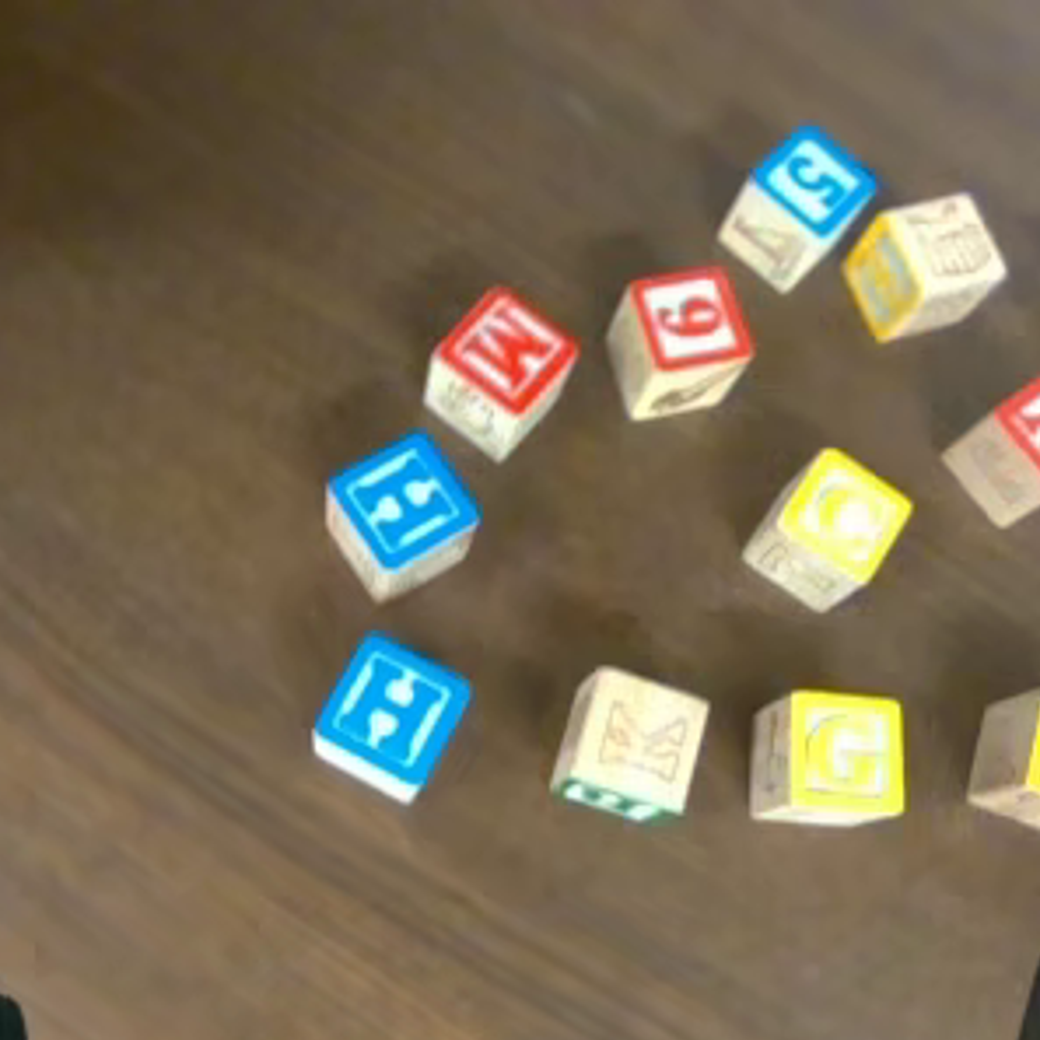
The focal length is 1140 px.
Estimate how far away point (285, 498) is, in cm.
32.7
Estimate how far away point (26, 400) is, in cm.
32.5
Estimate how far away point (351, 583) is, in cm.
32.3
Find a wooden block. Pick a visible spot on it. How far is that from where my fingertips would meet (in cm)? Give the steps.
Where the fingertips would meet: pixel (472, 1035), depth ≈ 9.5 cm
Wooden block: pixel (628, 758), depth ≈ 28.7 cm
Forward = object depth - fingertip depth = 28.7 - 9.5 = 19.2 cm
Right of the fingertips ≈ 3.7 cm
Down from the fingertips ≈ -0.2 cm
Distance = sqrt(forward^2 + right^2 + down^2) = sqrt(19.2^2 + 3.7^2 + (-0.2)^2) = 19.6 cm
